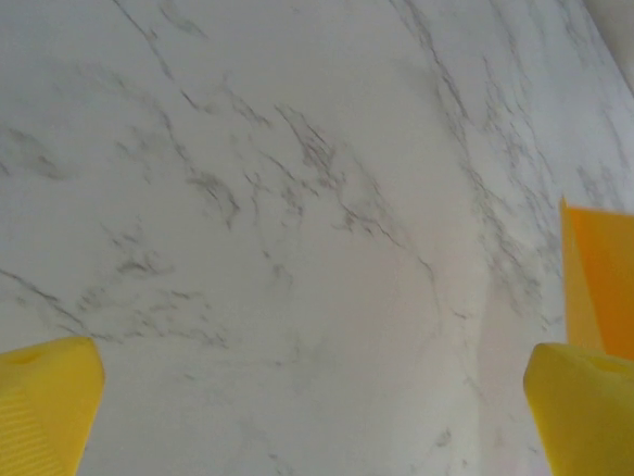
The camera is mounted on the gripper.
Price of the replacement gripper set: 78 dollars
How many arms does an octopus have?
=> An octopus has eight arms.
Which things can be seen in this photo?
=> There are two yellow gripper fingers and part of an orange object over a marble-patterned surface.
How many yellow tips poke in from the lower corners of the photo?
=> Two tips
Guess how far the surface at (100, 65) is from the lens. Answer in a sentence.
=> The surface at (100, 65) sits 14.7 centimeters from the camera.
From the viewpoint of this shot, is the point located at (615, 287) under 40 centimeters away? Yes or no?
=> Yes
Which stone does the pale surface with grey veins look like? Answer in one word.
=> Marble
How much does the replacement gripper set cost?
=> 78 dollars
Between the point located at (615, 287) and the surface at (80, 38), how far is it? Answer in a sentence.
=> The distance of the surface at (80, 38) from the point located at (615, 287) is about 25.4 centimeters.
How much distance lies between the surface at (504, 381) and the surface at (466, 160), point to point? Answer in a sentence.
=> The direct distance between the surface at (504, 381) and the surface at (466, 160) works out to 15.0 centimeters.
